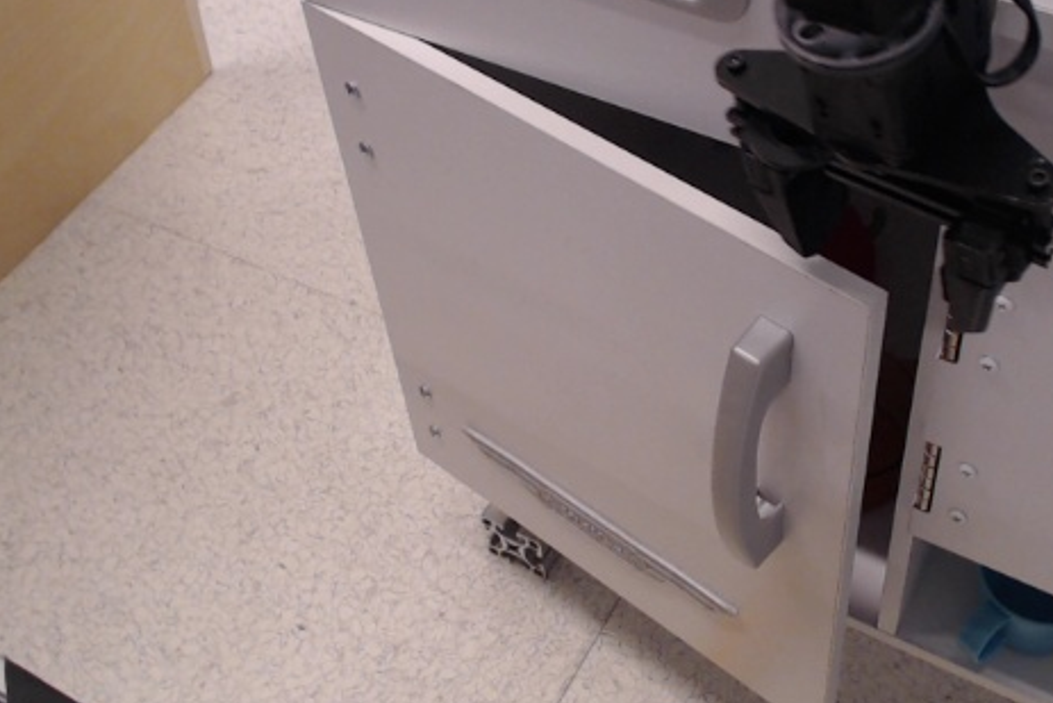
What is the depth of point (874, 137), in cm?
34.7
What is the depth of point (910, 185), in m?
0.369
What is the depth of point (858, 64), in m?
0.315
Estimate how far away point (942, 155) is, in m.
0.350
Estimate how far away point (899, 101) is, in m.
0.332
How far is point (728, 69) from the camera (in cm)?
38.4
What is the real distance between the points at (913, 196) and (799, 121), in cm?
3.7
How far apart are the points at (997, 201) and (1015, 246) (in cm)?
2.1
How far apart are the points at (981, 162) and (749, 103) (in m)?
0.075
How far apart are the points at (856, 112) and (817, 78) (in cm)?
1.3
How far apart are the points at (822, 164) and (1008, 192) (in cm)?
6.4
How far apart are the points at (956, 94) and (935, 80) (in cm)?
1.6
